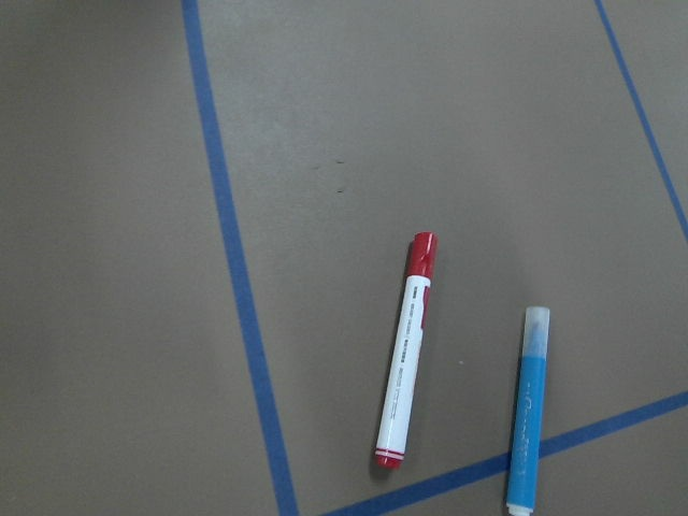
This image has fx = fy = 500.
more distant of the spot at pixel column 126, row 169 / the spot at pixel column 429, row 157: the spot at pixel column 429, row 157
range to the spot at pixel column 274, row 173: 31 centimetres
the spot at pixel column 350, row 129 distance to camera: 34 centimetres
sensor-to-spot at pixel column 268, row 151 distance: 31 centimetres
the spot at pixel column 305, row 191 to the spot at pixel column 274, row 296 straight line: 7 centimetres
